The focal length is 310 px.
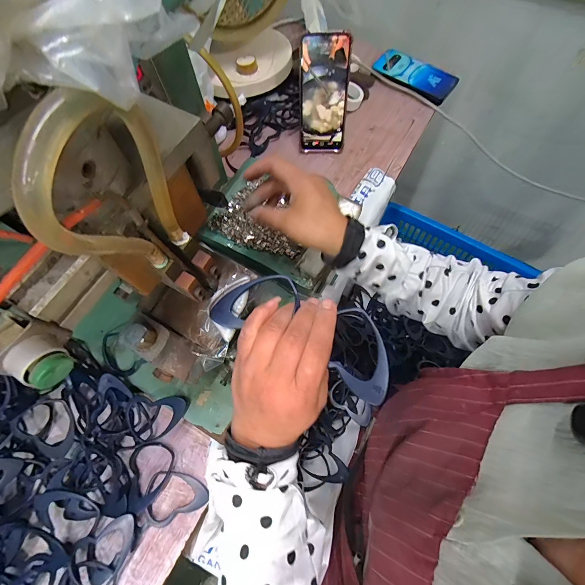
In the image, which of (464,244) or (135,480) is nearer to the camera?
(135,480)

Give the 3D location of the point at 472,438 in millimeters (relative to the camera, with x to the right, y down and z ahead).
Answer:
(134, 109, 230)

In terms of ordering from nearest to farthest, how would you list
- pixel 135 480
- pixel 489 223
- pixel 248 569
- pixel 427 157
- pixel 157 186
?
pixel 157 186, pixel 248 569, pixel 135 480, pixel 427 157, pixel 489 223

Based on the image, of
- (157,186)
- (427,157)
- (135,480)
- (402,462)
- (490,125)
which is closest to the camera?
(157,186)

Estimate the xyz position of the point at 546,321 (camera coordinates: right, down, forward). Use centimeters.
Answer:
(20.0, 2.2, 24.4)

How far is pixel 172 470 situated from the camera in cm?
38.5

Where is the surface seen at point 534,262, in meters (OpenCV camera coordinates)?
(0.920, -0.113, 1.179)

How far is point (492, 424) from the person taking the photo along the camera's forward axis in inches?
8.91

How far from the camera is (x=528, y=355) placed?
0.227 meters

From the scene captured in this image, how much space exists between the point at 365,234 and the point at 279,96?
1.457 ft

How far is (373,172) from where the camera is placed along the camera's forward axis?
53.9 cm

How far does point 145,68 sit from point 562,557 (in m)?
0.440

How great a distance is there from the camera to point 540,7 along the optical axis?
2.180 feet

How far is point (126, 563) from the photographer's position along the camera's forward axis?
0.354m

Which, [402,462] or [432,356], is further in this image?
[432,356]

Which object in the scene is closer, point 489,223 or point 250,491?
point 250,491

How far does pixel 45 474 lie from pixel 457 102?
42.19 inches

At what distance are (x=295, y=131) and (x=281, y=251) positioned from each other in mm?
290

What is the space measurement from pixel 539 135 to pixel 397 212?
15.03 inches

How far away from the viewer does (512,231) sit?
45.39 inches

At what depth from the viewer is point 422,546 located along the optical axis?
0.660 ft

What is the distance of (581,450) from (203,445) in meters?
0.372

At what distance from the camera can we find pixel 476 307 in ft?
1.097
